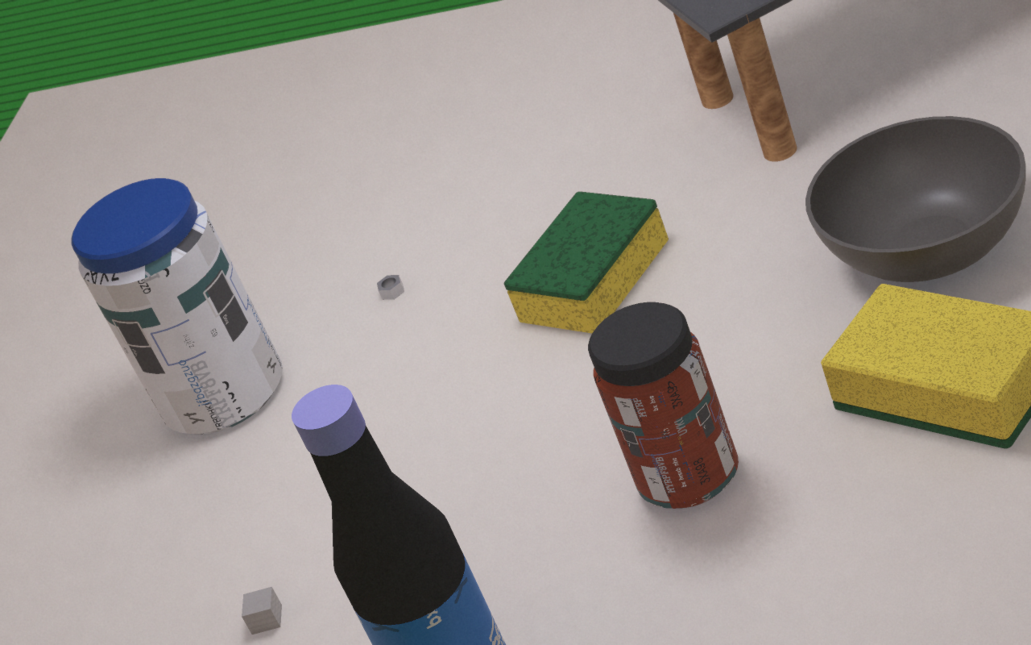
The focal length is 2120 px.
### Does a 0.1 ft opening suffice to grasp the jar near (176,305) across its width? Yes or no?
no

